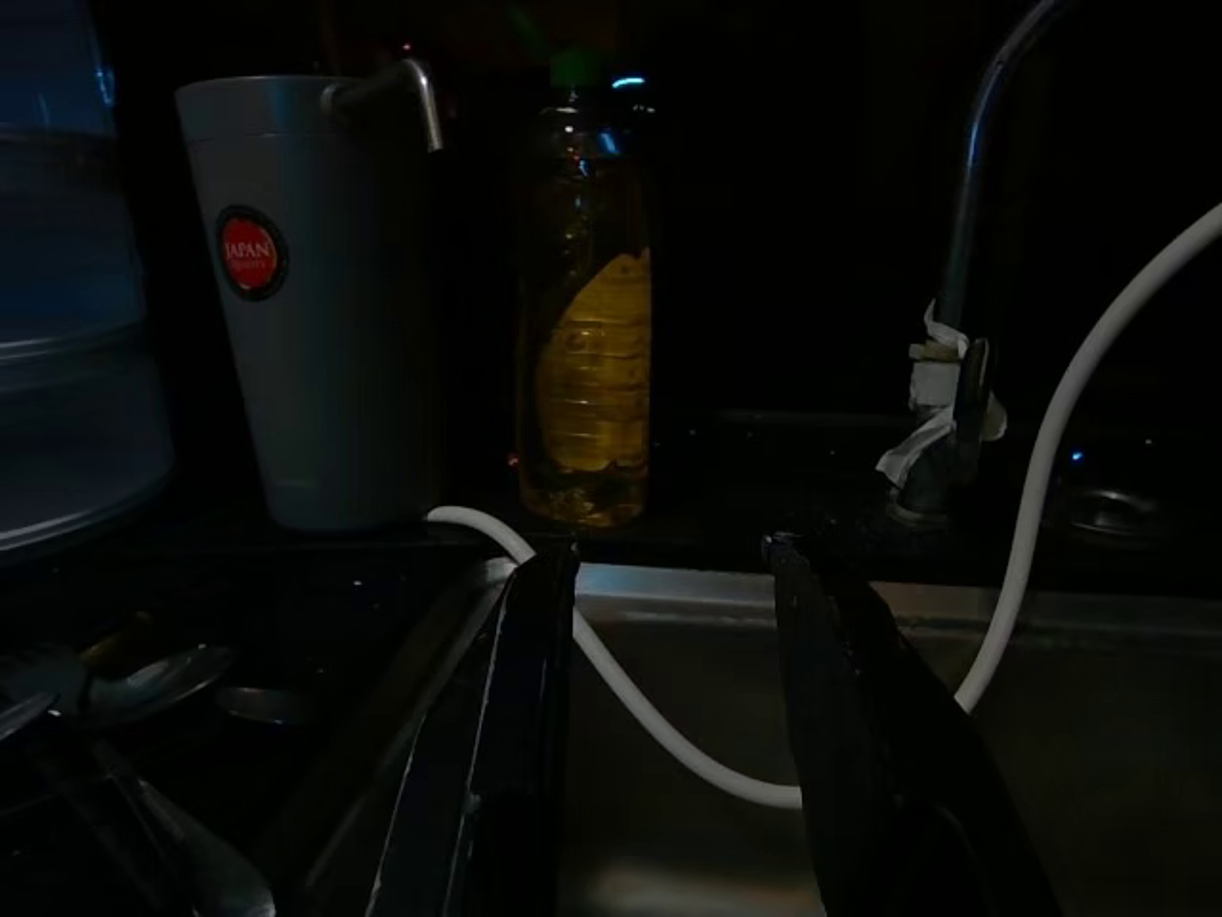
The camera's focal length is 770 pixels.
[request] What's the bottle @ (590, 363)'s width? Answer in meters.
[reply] approx. 0.079 m
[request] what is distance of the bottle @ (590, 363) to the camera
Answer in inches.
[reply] approx. 17.7 in
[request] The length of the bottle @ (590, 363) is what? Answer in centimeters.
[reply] approx. 23.7 cm
